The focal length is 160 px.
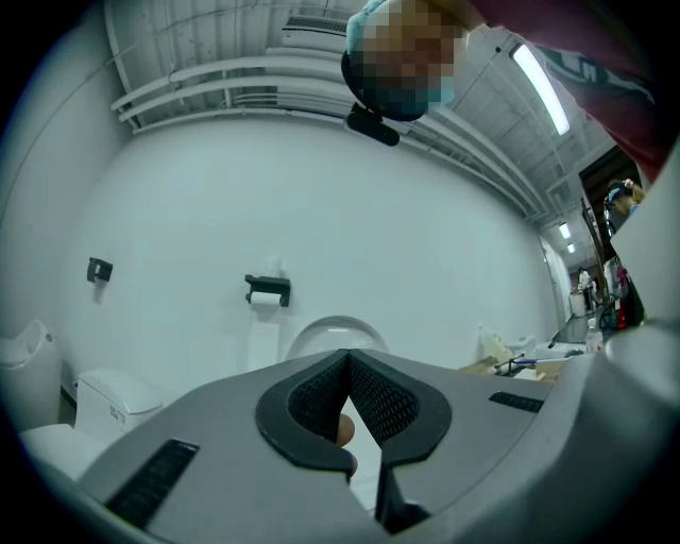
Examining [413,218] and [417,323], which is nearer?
[417,323]

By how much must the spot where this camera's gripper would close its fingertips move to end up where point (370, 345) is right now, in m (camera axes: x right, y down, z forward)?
(0.079, 0.194, 0.378)

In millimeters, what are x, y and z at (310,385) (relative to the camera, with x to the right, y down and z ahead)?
(-16, 57, 69)

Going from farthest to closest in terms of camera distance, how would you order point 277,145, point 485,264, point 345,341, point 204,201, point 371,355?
1. point 485,264
2. point 277,145
3. point 204,201
4. point 345,341
5. point 371,355

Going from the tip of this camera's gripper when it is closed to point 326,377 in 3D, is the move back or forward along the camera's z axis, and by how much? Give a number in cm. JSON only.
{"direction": "back", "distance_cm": 3.0}

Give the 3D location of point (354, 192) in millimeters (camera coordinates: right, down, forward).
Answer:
(67, -471, 921)

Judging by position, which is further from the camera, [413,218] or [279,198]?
[413,218]

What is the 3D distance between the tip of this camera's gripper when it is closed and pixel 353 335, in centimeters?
41.3

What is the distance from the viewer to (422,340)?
2.380 ft

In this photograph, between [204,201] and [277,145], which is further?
[277,145]

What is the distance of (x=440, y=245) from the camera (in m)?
0.969

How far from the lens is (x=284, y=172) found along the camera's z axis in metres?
0.846

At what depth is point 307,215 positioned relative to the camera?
790 mm

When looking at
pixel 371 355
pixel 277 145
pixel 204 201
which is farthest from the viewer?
pixel 277 145

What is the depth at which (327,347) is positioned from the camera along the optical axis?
0.450 m

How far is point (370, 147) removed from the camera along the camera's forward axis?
3.789ft

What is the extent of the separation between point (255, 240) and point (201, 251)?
269 mm

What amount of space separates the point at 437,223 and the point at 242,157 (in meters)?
1.402

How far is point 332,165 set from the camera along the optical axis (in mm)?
960

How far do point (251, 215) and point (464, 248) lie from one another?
1425 millimetres

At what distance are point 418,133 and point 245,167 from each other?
158.6cm

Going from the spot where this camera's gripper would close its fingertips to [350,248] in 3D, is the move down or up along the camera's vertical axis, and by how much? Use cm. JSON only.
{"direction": "up", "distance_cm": 16.2}

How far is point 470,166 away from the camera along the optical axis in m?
1.408

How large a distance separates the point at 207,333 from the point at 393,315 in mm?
822

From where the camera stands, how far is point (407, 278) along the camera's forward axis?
817 mm

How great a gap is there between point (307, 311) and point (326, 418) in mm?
590

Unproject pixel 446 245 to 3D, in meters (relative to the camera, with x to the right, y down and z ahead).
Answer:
(0.712, -0.165, 0.989)
